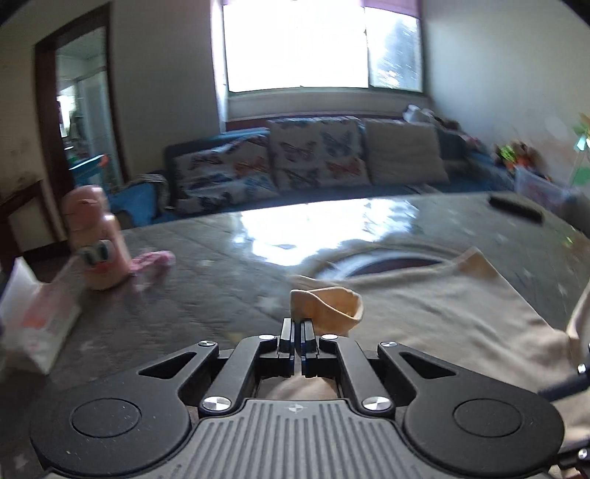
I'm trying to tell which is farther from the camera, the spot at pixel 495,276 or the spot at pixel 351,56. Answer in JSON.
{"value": "spot at pixel 351,56"}
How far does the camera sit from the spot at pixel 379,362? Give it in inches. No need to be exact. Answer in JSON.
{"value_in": 3}
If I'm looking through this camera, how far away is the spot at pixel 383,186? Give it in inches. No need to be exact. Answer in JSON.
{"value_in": 68}
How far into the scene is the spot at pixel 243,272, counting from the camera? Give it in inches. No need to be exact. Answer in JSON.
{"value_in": 15}
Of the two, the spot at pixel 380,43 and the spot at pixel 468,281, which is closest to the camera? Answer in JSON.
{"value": "spot at pixel 468,281"}
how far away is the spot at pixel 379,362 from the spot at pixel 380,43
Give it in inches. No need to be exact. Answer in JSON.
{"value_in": 126}
